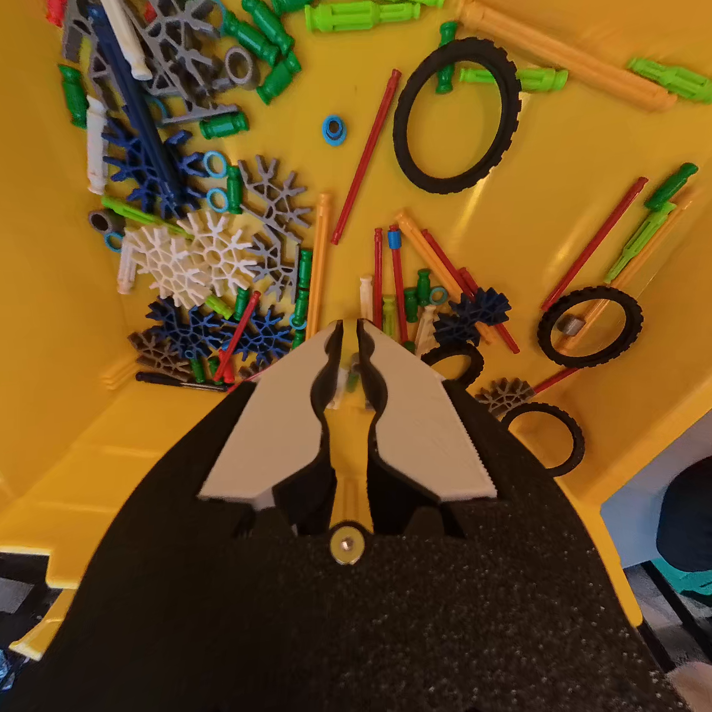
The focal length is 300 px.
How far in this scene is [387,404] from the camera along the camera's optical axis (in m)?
0.088

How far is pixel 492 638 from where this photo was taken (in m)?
0.042

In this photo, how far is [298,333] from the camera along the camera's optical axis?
0.521 feet

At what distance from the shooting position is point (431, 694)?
0.123 ft

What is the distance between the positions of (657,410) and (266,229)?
0.199 meters

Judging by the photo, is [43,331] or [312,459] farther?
[43,331]

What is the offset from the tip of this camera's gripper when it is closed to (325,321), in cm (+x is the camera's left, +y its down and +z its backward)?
(1.6, -0.4, -0.7)

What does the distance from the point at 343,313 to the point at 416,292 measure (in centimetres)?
3.8

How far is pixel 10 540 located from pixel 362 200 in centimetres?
19.0

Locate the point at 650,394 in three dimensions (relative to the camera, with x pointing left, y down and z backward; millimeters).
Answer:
(-143, 19, -145)

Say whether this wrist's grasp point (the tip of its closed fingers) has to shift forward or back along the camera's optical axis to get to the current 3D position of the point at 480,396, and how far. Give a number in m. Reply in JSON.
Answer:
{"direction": "forward", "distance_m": 0.036}

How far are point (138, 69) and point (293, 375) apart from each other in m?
0.112

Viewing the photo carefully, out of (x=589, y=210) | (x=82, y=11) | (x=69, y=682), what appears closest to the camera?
(x=69, y=682)

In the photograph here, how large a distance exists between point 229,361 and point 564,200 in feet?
0.598

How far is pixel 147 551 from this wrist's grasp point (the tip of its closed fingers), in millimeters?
117

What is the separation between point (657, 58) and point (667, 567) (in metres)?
2.377

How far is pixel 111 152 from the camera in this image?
120 millimetres

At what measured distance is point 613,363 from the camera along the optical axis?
164 mm

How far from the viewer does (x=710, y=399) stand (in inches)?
5.11

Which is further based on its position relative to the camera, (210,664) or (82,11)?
(82,11)

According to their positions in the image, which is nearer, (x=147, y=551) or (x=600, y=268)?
(x=147, y=551)

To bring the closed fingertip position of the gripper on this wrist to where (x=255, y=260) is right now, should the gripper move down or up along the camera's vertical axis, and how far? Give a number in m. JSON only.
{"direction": "up", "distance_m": 0.030}

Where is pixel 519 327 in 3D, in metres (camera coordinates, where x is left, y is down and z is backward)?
(-0.090, -0.016, -0.164)

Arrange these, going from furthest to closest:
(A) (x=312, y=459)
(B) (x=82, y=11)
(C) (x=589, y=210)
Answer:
1. (C) (x=589, y=210)
2. (B) (x=82, y=11)
3. (A) (x=312, y=459)

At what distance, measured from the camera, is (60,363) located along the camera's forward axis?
127mm

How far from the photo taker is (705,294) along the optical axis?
0.130m

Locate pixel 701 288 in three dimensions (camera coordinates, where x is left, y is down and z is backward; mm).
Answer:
(-152, -30, -131)
